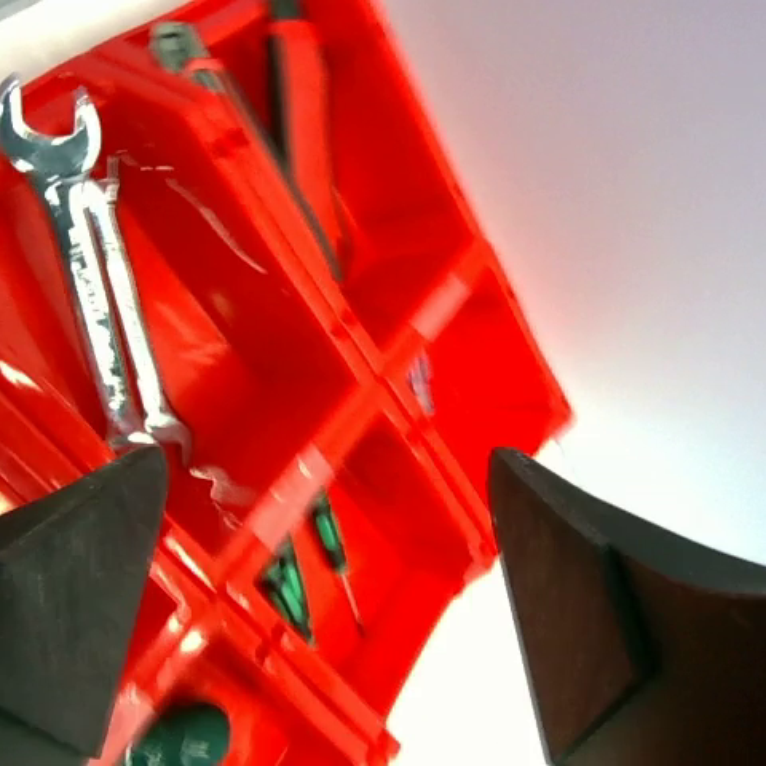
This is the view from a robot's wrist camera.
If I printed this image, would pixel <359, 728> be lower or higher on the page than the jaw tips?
lower

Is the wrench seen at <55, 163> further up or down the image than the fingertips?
up

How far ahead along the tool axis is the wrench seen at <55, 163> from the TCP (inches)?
4.7 inches

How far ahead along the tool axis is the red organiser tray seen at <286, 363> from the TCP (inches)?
4.7 inches

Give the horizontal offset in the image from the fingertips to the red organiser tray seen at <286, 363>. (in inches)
left 1.0 inches

